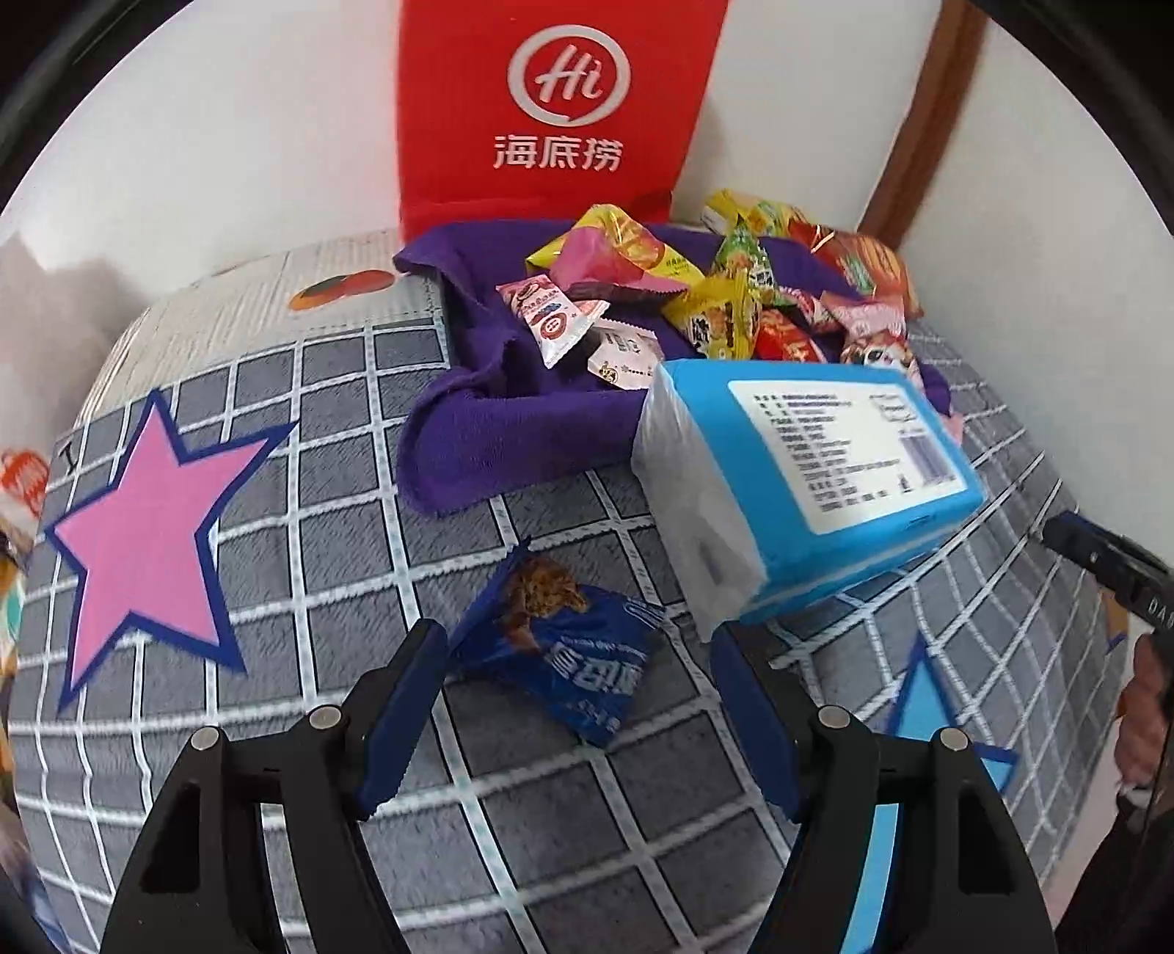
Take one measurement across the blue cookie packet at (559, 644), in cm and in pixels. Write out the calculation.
True size ≈ 6.0 cm
Endpoints: (471, 602), (639, 683)
Size in the image = √((639 − 471)² + (683 − 602)²) = 187 px
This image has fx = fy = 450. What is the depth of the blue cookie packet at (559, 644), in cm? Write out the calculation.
Distance = focal length × true size ÷ size in the image = 450 × 6.0 ÷ 187 = 14.4 cm
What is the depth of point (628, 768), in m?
0.126
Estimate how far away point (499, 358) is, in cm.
16.3
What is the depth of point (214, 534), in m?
0.147
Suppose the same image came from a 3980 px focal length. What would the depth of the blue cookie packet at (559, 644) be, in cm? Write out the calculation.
Distance = focal length × true size ÷ size in the image = 3980 × 6.0 ÷ 187 = 127.7 cm
